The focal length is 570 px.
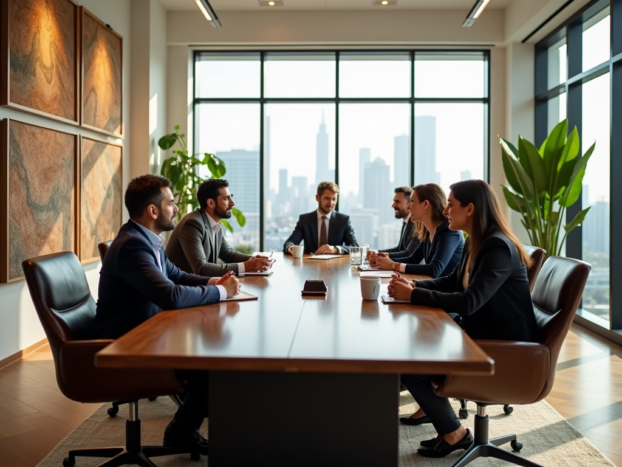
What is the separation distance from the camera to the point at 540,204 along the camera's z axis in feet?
18.1

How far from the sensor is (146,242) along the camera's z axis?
7.86 ft

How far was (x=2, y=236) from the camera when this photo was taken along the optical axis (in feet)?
13.0

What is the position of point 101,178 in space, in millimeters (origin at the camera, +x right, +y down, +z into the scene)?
(-2078, -546, 5660)

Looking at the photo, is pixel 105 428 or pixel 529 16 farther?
pixel 529 16

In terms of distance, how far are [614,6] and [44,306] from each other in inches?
204

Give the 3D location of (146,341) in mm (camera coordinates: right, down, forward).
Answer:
(-507, 332, 1753)

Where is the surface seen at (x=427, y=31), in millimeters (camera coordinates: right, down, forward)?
(1431, -2464, 6977)

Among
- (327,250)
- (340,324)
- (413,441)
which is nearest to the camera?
(340,324)

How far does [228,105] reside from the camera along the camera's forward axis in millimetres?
7469

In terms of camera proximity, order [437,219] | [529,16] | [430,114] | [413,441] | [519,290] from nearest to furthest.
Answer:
[519,290]
[413,441]
[437,219]
[529,16]
[430,114]

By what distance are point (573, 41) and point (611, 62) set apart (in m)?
1.06

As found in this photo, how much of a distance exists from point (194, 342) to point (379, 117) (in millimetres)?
6141

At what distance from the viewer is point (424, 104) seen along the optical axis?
7.38 metres

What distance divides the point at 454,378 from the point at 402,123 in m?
5.63

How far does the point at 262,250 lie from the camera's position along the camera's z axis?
24.9 ft

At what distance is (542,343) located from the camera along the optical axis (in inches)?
90.5

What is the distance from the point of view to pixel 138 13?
21.2 feet

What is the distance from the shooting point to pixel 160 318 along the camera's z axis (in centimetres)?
211

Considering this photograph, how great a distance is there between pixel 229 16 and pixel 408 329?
6.07m

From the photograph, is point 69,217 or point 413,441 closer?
point 413,441

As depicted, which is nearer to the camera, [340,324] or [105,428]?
[340,324]

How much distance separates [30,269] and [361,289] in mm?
1368
